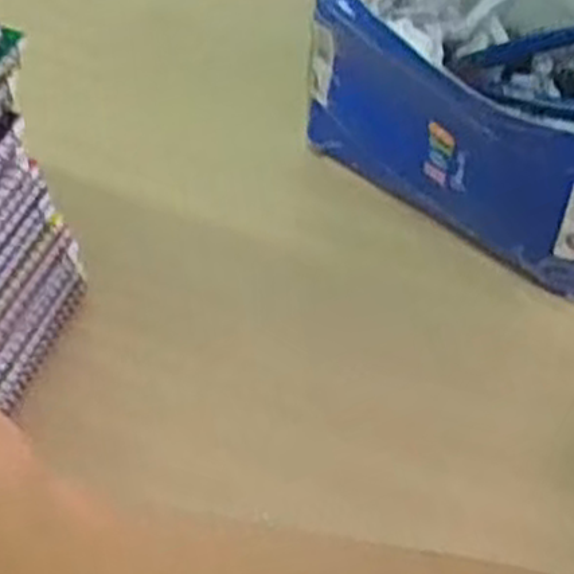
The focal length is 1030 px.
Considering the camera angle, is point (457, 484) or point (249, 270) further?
point (249, 270)

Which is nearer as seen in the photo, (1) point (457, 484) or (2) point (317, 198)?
(1) point (457, 484)

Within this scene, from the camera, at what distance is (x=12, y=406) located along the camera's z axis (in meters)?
0.590

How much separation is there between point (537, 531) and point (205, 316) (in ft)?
0.785

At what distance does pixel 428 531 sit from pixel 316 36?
0.305 m

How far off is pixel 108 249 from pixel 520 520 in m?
0.309

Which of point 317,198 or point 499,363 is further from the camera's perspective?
point 317,198

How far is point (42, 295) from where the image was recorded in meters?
0.582

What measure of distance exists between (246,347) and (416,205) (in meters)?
0.145

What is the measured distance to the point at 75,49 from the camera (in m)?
0.774

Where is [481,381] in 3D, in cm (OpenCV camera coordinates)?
(11.8, 5.7, 61.7)

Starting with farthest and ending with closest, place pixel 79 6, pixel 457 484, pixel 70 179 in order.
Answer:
pixel 79 6
pixel 70 179
pixel 457 484

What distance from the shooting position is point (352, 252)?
2.217ft

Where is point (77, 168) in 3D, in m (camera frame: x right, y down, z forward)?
(-0.142, -0.080, 0.710)

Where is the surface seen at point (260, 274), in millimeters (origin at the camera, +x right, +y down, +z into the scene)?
(-17, -8, 664)

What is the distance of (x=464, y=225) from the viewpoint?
638 millimetres

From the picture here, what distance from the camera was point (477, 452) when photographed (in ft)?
1.934

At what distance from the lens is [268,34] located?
78.5cm

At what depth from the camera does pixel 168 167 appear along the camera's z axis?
28.19 inches

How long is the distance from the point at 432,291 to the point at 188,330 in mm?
156

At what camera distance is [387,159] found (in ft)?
2.130

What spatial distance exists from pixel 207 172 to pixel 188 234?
0.055 m

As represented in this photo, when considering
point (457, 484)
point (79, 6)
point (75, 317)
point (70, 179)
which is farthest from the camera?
point (79, 6)
